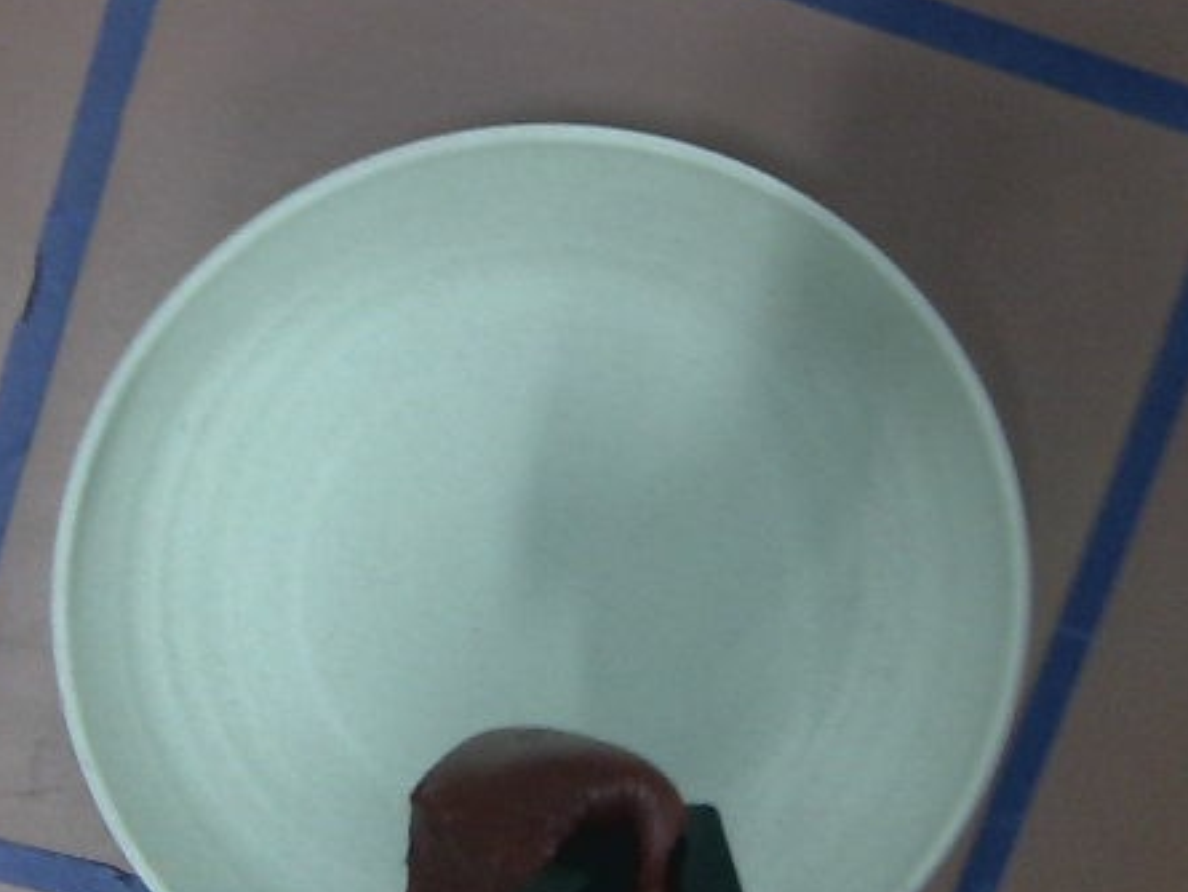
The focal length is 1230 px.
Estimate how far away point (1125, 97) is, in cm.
27.1
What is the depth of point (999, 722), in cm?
25.9
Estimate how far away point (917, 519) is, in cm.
27.0
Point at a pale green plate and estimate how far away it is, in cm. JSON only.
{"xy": [553, 423], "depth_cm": 27.2}
